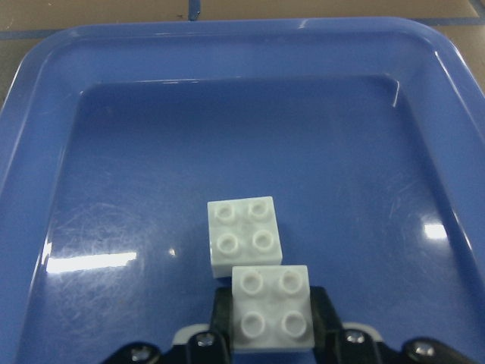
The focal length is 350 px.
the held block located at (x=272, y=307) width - 0.03 m
